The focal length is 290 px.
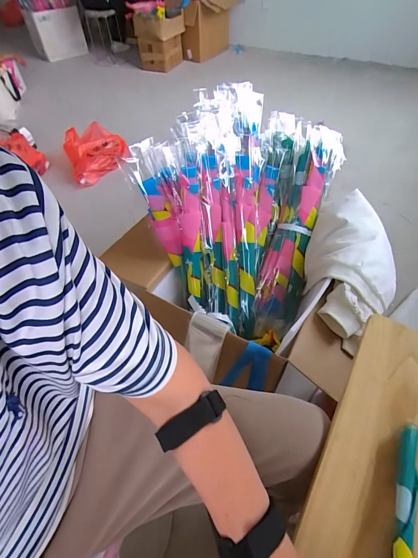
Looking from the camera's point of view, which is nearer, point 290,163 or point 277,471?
point 277,471

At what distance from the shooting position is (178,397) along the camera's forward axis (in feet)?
0.852

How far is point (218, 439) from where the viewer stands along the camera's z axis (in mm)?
271

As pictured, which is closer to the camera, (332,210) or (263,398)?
(263,398)

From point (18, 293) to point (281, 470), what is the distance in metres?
0.383

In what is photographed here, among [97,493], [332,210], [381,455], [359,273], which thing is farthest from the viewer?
[332,210]

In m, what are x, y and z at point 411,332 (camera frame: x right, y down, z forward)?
(0.333, 0.088, 0.478)

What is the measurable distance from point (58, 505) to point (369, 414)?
1.306 ft

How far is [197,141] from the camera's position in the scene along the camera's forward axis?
0.774 meters

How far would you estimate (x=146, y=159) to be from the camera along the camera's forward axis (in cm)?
73.9

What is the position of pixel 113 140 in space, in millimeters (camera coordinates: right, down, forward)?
(-572, -828, 1742)

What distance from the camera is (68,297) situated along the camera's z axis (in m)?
0.171

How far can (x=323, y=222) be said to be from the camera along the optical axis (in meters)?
0.841

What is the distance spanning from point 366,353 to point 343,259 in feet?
1.080

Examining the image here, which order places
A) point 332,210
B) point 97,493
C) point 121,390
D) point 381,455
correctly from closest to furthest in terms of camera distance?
point 121,390
point 97,493
point 381,455
point 332,210

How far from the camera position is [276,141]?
0.883m

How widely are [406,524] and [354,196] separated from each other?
0.759 meters

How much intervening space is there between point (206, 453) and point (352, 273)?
0.580m

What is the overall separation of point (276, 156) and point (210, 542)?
1060 mm

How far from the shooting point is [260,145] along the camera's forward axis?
2.965ft

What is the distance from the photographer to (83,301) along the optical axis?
18.7 centimetres

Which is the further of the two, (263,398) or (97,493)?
(263,398)

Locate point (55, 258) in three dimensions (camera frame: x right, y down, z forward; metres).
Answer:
(-0.084, -0.011, 0.158)
